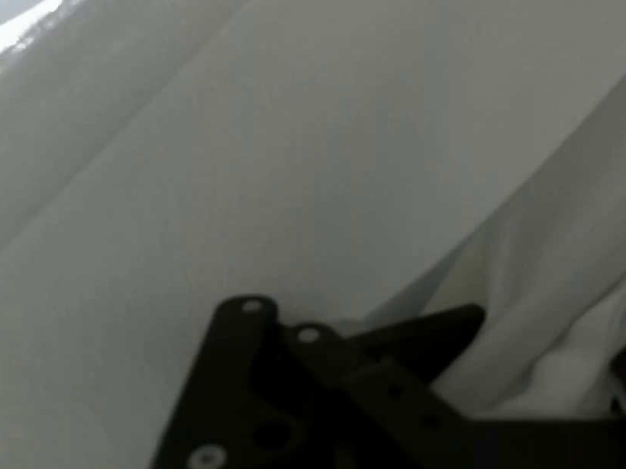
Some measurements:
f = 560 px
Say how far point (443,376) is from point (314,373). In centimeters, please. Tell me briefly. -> Measured point to point, point (443,376) and point (314,373) are 3.2 cm apart.
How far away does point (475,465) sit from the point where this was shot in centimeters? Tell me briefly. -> In camera coordinates, point (475,465) has a depth of 7.2 cm.
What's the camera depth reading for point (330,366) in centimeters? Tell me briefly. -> Measured from the camera, point (330,366) is 10.4 cm away.
